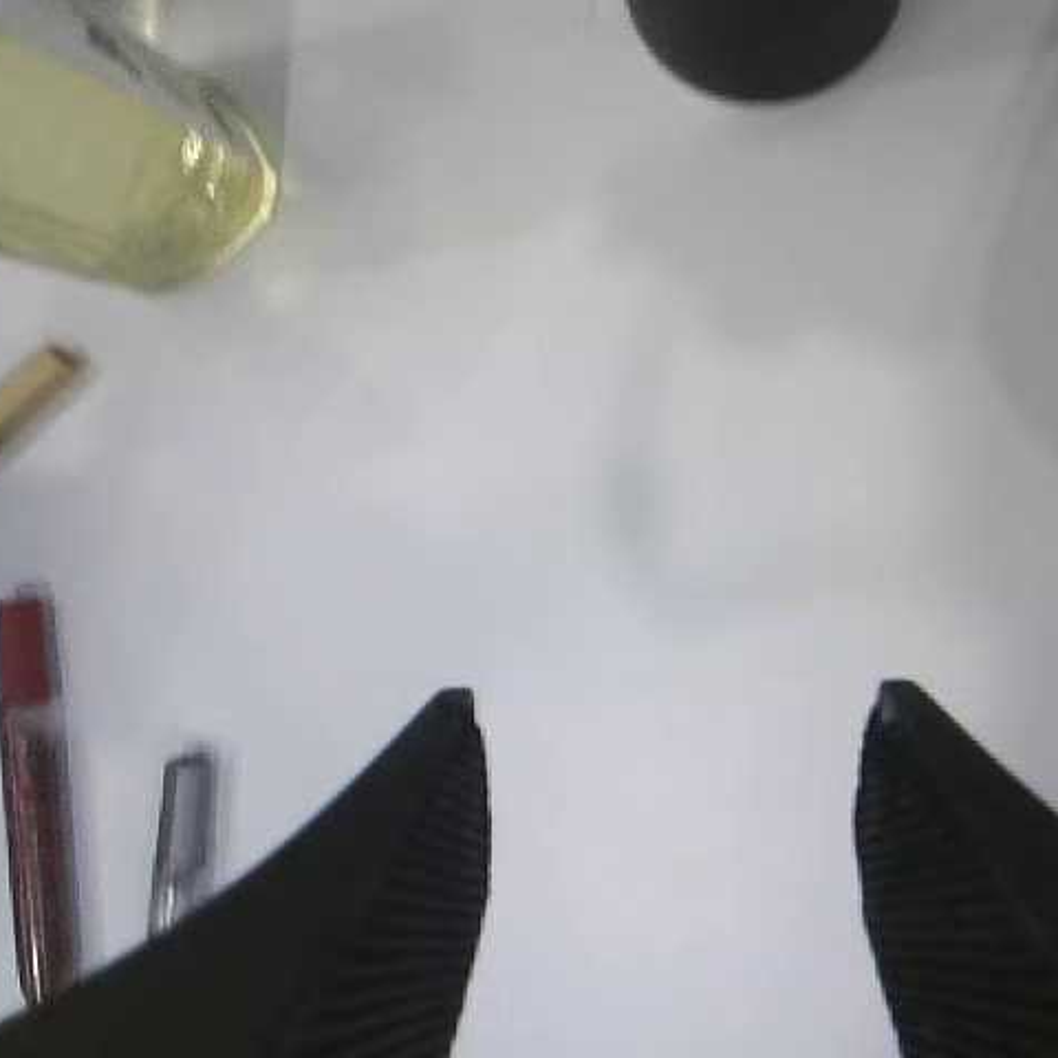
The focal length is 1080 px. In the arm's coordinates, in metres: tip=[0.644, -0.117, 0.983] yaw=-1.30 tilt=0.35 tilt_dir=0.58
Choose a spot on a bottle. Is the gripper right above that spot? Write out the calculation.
Bottle: pixel (100, 155)
Going straight down, the gripper lands at: (727, 516)
Gap right in the picture: about -0.138 m
Gap up in the picture: about 0.088 m
Picture right, in the arm's axes = (cos(yaw), sin(yaw)) = (cos(-1.30), sin(-1.30)) = (0.267, -0.964)
Picture up, in the arm's axes = (-sin(yaw), cos(yaw)) = (0.964, 0.267)
Move = gap right * picture right + gap up * picture up = -0.138 * (0.267, -0.964) + 0.088 * (0.964, 0.267) = (0.048, 0.157) m
Goal = tip + move = (0.644, -0.117) + (0.048, 0.157) = (0.692, 0.040) m
Length of the move = sqrt(0.048^2 + 0.157^2) = 0.164 m
Lined up (within 0.02 m)? 0.164 >= 0.02, so no
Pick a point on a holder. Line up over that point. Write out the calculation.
Holder: pixel (763, 45)
Going straight down, the gripper lands at: (727, 516)
Gap right in the picture: about 0.010 m
Gap up in the picture: about 0.120 m
Picture right, in the arm's axes = (cos(yaw), sin(yaw)) = (cos(-1.30), sin(-1.30)) = (0.267, -0.964)
Picture up, in the arm's axes = (-sin(yaw), cos(yaw)) = (0.964, 0.267)
Move = gap right * picture right + gap up * picture up = 0.010 * (0.267, -0.964) + 0.120 * (0.964, 0.267) = (0.118, 0.022) m
Goal = tip + move = (0.644, -0.117) + (0.118, 0.022) = (0.762, -0.095) m
Length of the move = sqrt(0.118^2 + 0.022^2) = 0.120 m
Already lined up (within 0.02 m)? 0.120 >= 0.02, so no
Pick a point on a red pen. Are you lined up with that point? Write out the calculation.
Red pen: pixel (34, 772)
Going straight down, the gripper lands at: (727, 516)
Gap right in the picture: about -0.200 m
Gap up in the picture: about -0.075 m
Picture right, in the arm's axes = (cos(yaw), sin(yaw)) = (cos(-1.30), sin(-1.30)) = (0.267, -0.964)
Picture up, in the arm's axes = (-sin(yaw), cos(yaw)) = (0.964, 0.267)
Move = gap right * picture right + gap up * picture up = -0.200 * (0.267, -0.964) + (-0.075) * (0.964, 0.267) = (-0.126, 0.173) m
Goal = tip + move = (0.644, -0.117) + (-0.126, 0.173) = (0.518, 0.056) m
Length of the move = sqrt((-0.126)^2 + 0.173^2) = 0.214 m
Lined up (within 0.02 m)? 0.214 >= 0.02, so no
